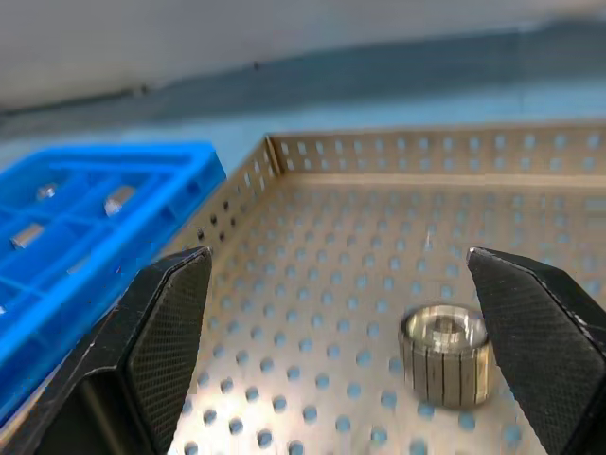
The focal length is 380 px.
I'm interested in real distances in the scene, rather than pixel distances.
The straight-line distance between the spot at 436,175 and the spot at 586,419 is 0.203 m.
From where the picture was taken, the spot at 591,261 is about 0.173 m away.
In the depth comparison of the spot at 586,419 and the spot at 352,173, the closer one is the spot at 586,419.
